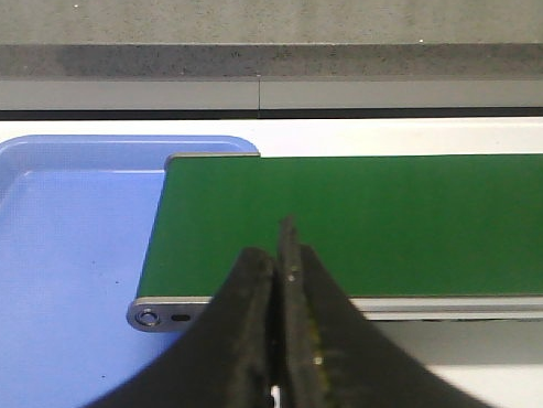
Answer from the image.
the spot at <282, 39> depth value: 58 cm.
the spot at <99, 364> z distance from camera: 38 cm.
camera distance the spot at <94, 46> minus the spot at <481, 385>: 20 cm.
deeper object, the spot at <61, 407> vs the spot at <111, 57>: The spot at <111, 57>.
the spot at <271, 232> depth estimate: 39 cm.
